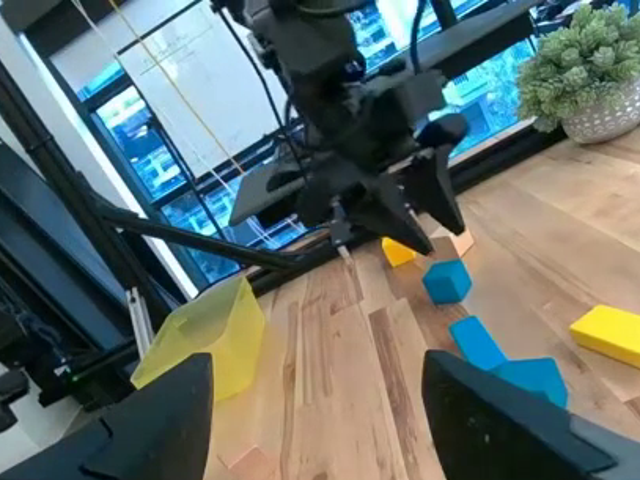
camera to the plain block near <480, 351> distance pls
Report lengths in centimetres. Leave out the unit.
37.3

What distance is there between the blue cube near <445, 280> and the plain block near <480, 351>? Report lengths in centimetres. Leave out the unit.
10.9

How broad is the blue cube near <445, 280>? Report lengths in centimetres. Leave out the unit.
4.0

